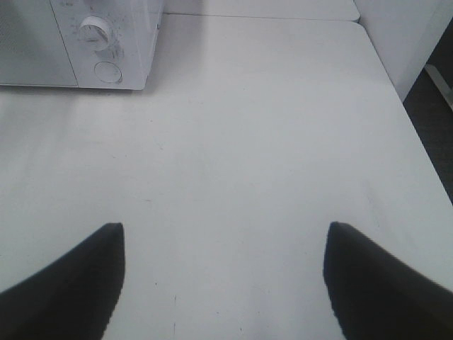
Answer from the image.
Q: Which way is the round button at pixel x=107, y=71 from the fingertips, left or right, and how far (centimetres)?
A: Left by 15 centimetres.
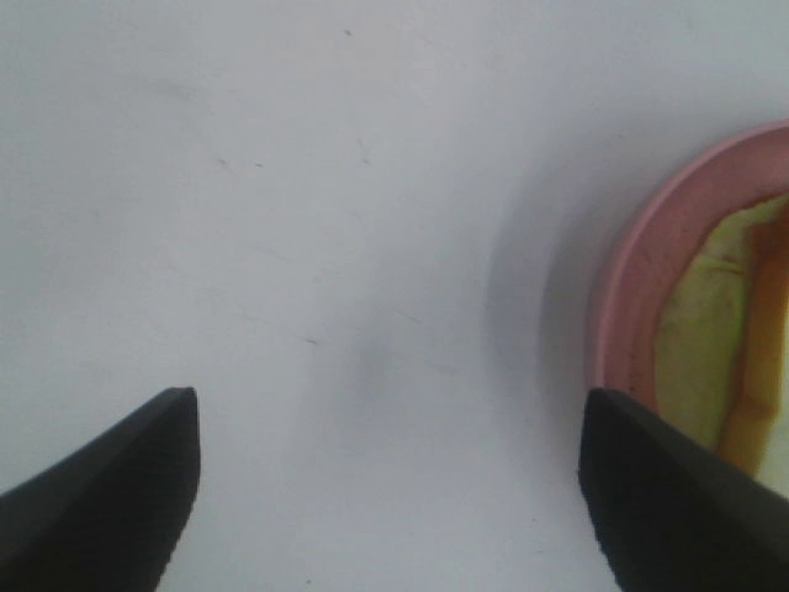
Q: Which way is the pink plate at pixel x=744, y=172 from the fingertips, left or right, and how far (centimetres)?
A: Right by 15 centimetres.
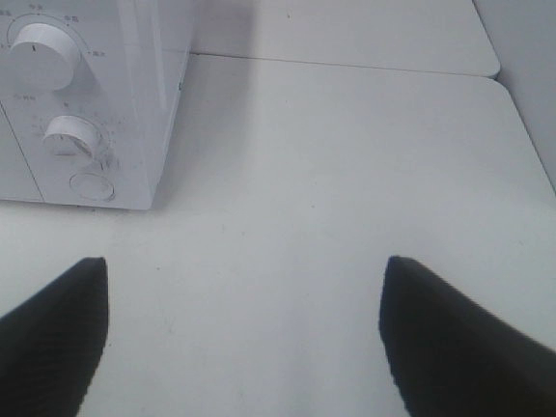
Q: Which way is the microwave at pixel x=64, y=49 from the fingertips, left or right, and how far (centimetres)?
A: Left by 10 centimetres.
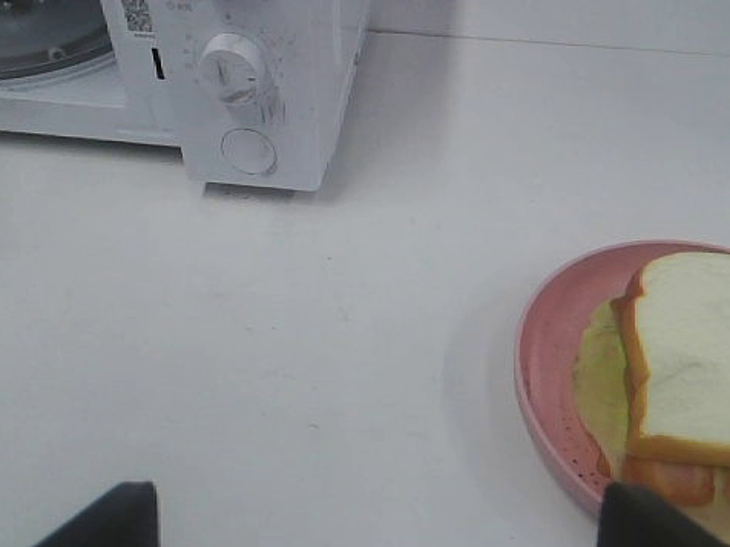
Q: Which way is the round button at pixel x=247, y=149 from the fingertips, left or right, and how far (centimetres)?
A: Left by 8 centimetres.
